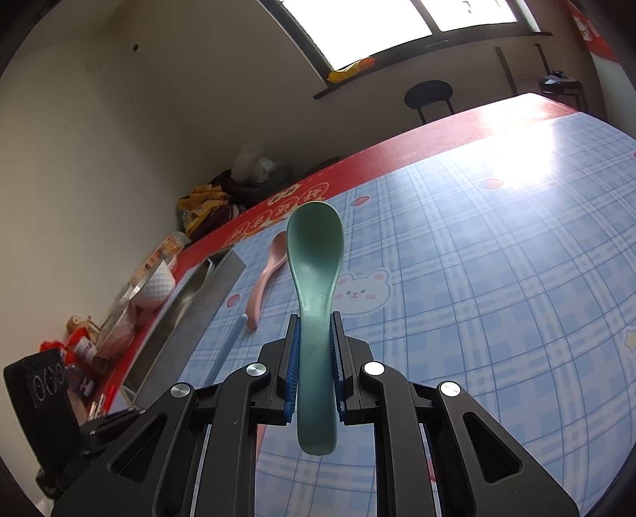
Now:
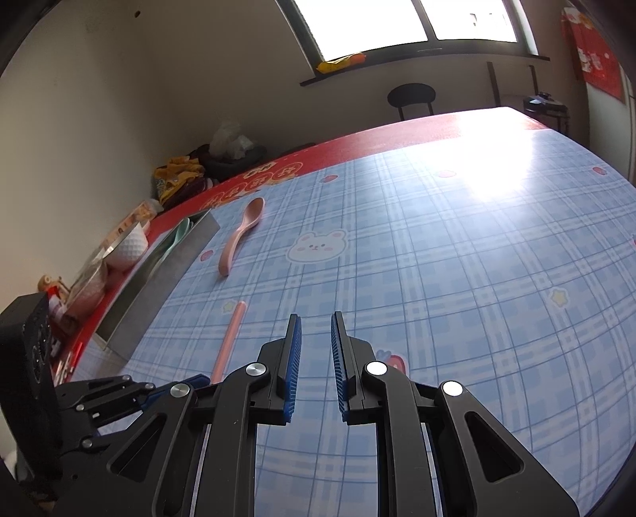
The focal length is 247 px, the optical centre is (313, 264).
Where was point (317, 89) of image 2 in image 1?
[332, 100]
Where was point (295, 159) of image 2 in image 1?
[321, 179]
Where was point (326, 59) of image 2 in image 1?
[335, 68]
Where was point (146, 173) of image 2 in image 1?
[170, 205]
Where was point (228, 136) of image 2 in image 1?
[250, 159]
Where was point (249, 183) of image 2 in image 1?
[274, 210]
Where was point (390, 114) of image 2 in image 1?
[411, 117]
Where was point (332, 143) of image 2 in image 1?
[357, 157]
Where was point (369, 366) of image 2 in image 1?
on the gripper
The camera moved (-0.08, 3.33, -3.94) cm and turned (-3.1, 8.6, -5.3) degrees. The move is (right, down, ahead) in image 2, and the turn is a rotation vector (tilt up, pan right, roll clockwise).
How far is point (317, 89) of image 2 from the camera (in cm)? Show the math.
Same point in image 1: (332, 100)
Lens distortion: too large to triangulate
Estimated depth ~ 102.2 cm
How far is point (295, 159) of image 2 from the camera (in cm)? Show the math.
Same point in image 1: (321, 179)
Lens distortion: too large to triangulate
Estimated depth ~ 54.7 cm
